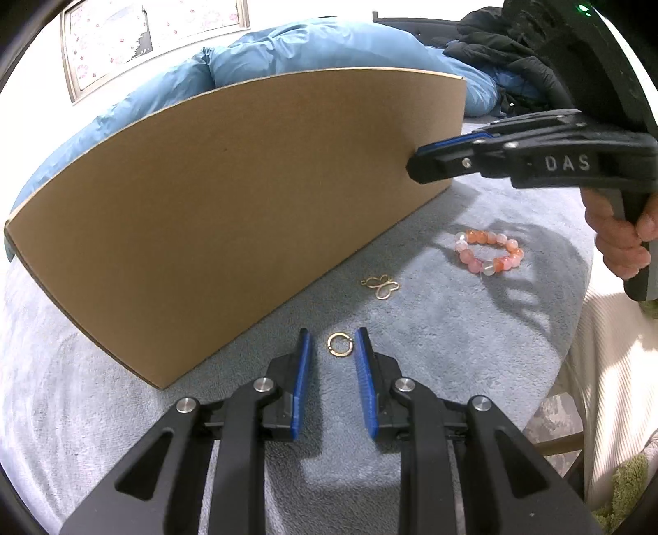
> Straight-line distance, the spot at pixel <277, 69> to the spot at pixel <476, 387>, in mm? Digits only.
572
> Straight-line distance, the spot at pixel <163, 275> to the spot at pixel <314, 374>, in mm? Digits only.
76
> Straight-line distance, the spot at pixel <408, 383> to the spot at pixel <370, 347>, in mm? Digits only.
29
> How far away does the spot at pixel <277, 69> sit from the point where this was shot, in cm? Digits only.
37.3
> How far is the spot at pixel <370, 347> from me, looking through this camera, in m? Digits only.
0.102
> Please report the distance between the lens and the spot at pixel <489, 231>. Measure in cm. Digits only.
17.0
